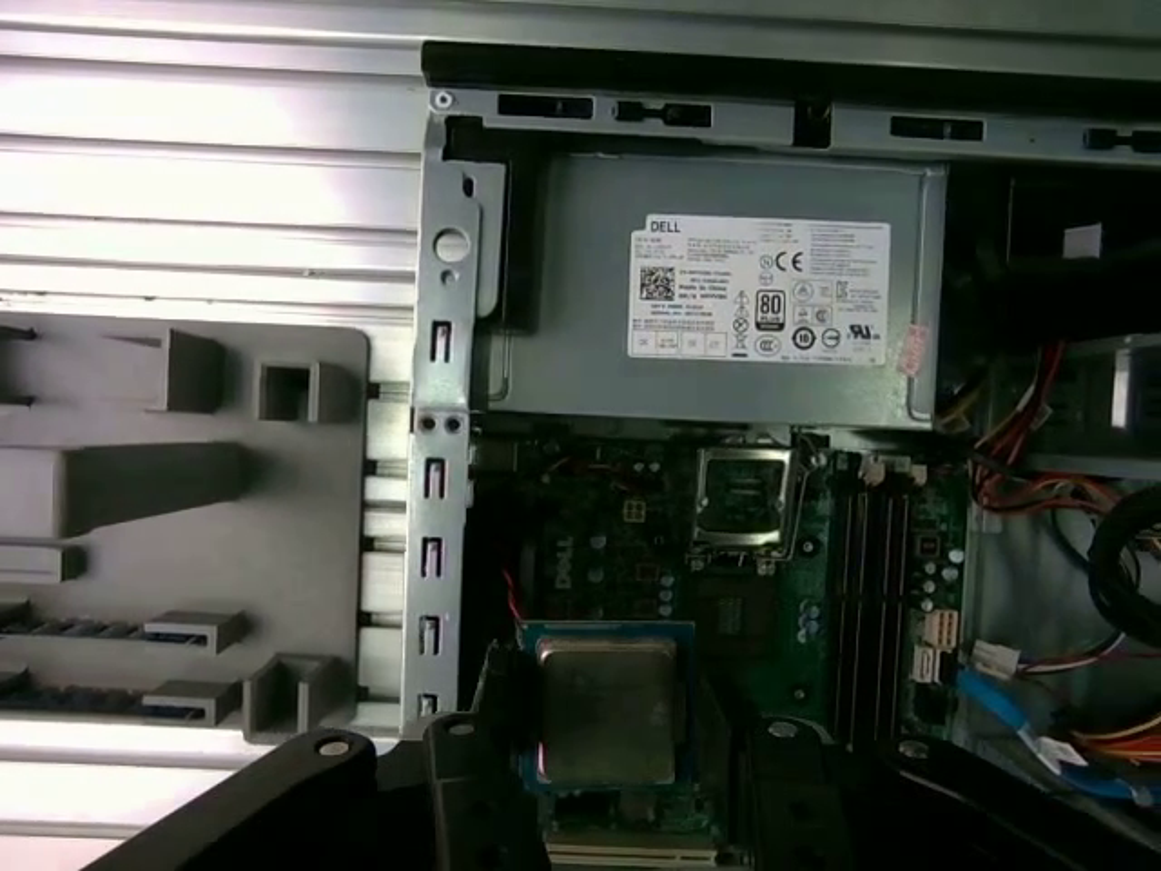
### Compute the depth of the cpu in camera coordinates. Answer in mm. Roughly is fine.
153

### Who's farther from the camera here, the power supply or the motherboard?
motherboard

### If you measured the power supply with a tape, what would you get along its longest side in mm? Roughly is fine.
121

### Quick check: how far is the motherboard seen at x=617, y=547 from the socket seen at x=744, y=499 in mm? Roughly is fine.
68

